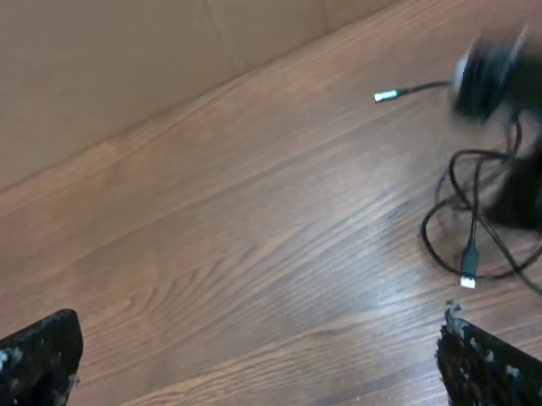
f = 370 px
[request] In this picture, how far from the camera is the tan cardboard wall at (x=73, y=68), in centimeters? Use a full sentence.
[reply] The tan cardboard wall at (x=73, y=68) is at a depth of 45.0 cm.
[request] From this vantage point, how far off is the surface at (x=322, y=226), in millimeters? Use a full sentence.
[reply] In camera coordinates, the surface at (x=322, y=226) has a depth of 464 mm.
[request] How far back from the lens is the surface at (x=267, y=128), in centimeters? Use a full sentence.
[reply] The range from the camera to the surface at (x=267, y=128) is 52.4 cm.
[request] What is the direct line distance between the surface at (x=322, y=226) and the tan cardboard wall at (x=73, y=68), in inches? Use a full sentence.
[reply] As the crow flies, the surface at (x=322, y=226) to the tan cardboard wall at (x=73, y=68) is 14.5 in.
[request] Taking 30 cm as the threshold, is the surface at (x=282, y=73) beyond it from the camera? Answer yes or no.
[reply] Yes
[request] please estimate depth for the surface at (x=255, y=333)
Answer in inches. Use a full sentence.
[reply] The surface at (x=255, y=333) has a depth from the camera of 17.4 in.
